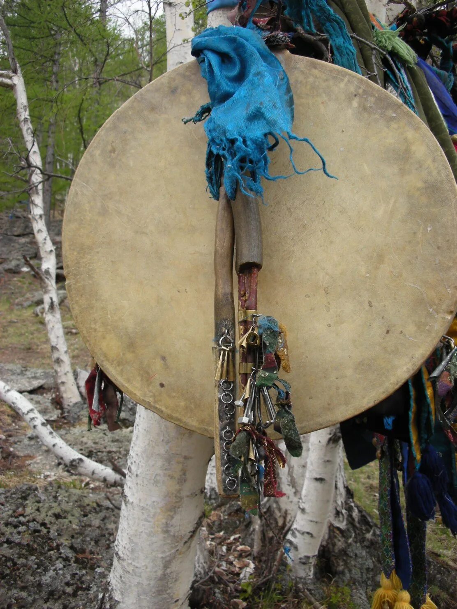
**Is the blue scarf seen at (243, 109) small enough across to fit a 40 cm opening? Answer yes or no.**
Yes.

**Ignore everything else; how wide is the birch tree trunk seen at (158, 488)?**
The real width of the birch tree trunk seen at (158, 488) is roughly 15 cm.

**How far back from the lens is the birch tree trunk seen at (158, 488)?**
The birch tree trunk seen at (158, 488) sits 153 cm from the camera.

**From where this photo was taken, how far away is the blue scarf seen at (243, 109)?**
Relative to the camera, the blue scarf seen at (243, 109) sits at a depth of 119 cm.

